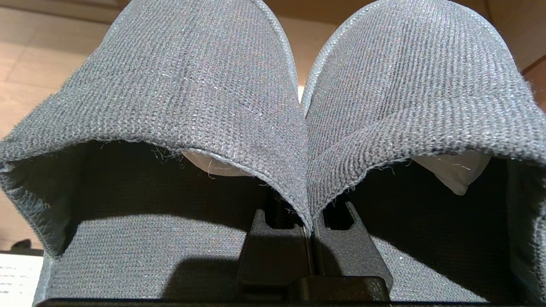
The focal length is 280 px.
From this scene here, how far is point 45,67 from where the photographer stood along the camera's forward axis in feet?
2.515

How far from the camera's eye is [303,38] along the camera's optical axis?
2.841 ft

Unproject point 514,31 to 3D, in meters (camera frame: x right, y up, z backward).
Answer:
(0.762, 0.387, -0.872)

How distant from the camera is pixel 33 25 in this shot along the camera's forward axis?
2.670 feet

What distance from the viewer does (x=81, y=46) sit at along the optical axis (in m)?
0.800

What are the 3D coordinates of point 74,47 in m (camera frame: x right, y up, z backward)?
(-0.585, 0.309, -0.797)

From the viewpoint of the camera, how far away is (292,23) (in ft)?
2.893

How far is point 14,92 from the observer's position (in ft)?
2.399

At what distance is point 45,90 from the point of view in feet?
2.428

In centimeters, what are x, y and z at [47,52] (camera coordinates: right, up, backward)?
(-65.2, 29.0, -78.4)

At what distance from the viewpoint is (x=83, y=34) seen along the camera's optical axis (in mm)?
816

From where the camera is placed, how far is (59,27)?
81.8cm
